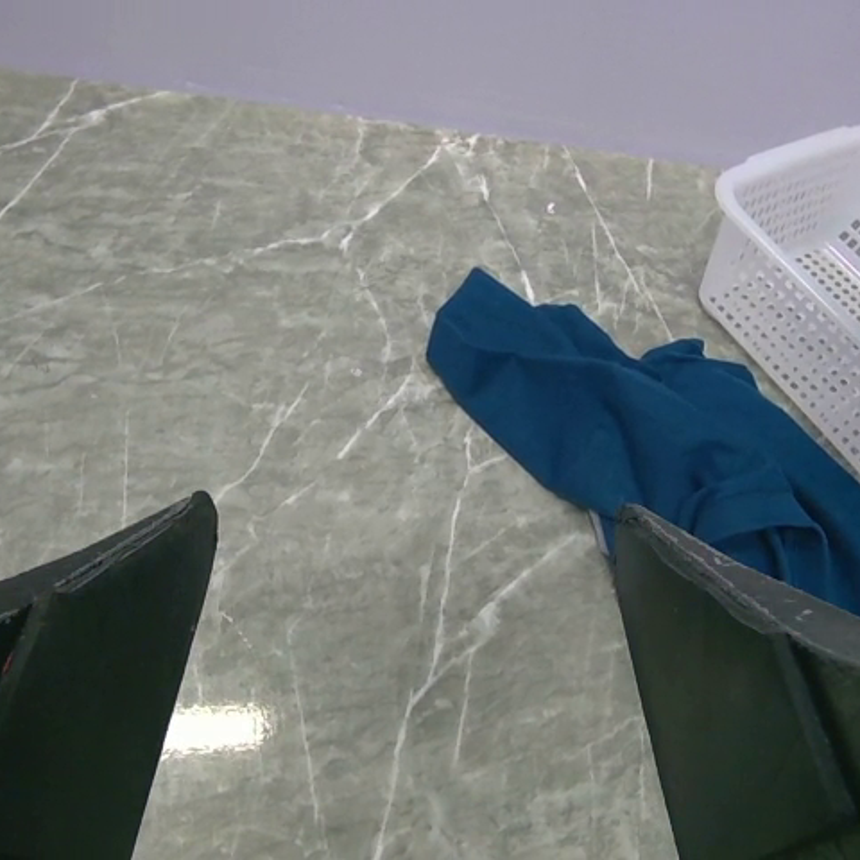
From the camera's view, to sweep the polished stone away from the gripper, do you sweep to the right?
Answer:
no
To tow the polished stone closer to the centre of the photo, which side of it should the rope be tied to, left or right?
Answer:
right
